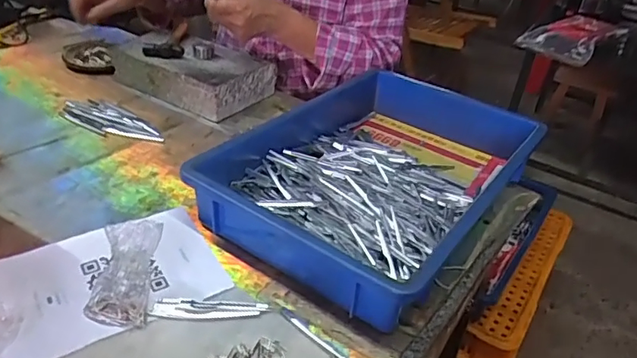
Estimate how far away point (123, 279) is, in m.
0.463
